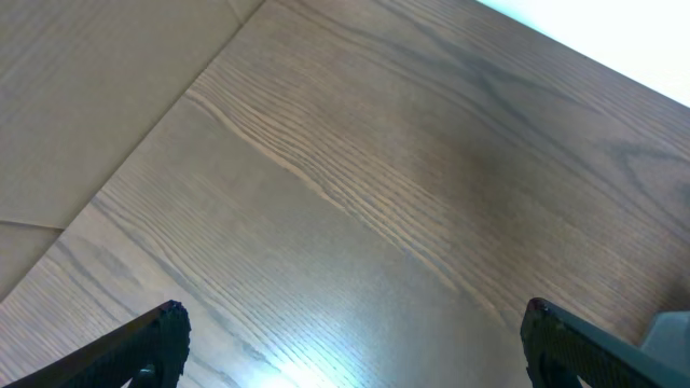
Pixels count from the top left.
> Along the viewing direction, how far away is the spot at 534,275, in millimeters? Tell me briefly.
The spot at 534,275 has a depth from the camera of 399 mm.
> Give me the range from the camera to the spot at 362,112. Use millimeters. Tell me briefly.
The spot at 362,112 lies at roughly 467 mm from the camera.
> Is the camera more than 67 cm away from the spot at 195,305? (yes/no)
No.
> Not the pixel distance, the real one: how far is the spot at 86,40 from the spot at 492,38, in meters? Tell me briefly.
The Euclidean distance from the spot at 86,40 to the spot at 492,38 measures 0.486 m.
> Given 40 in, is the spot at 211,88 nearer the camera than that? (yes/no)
Yes.
